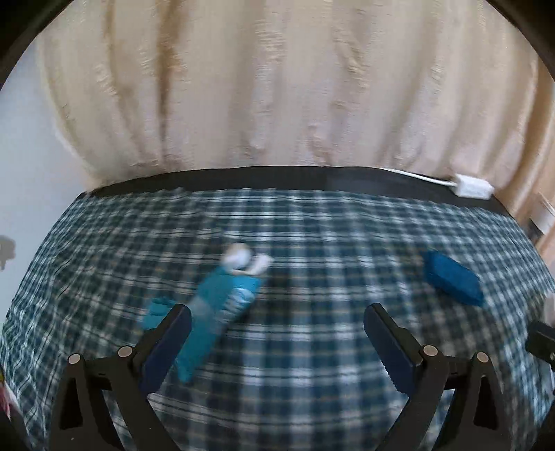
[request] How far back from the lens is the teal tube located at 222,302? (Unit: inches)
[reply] Close to 5.8in.
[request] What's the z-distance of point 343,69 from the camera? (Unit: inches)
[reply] 9.1in, roughly.
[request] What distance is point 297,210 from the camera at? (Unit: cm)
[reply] It's about 28.6cm away.
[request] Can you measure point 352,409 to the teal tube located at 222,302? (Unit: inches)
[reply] roughly 5.2in
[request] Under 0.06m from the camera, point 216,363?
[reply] No.
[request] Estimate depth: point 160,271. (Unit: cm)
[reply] Around 21.0cm.
